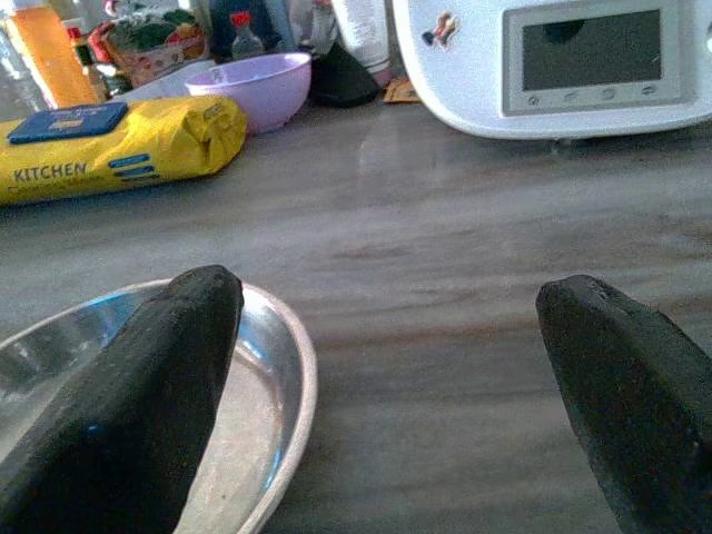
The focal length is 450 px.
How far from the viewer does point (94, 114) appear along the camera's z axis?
0.410 m

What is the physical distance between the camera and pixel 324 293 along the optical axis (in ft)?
0.790

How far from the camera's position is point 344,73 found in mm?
526

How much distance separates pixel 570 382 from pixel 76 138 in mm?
433

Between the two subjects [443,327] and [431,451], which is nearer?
[431,451]

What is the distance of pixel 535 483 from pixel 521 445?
0.013 meters

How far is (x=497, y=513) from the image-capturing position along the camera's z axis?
136 millimetres

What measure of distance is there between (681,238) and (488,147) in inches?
6.63

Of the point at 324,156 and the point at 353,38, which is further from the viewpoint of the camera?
the point at 353,38

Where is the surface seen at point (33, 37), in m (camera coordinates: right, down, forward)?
(-0.344, -0.239, 0.481)

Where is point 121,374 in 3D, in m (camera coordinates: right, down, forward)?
(-0.032, 0.015, 0.062)

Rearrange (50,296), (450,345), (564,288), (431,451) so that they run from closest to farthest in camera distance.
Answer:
1. (564,288)
2. (431,451)
3. (450,345)
4. (50,296)

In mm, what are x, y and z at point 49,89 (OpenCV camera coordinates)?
(-344, -193, 503)

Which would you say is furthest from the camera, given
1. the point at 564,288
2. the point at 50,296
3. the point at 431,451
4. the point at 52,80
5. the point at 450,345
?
the point at 52,80

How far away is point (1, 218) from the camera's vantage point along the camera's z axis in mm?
402

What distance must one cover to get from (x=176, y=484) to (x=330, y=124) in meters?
0.452

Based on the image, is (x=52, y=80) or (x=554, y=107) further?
(x=52, y=80)

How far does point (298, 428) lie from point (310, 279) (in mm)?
120

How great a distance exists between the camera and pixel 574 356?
87mm

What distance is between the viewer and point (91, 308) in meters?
0.208

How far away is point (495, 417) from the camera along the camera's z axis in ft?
0.534

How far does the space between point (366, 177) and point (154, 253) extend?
6.51 inches

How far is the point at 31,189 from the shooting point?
378 millimetres
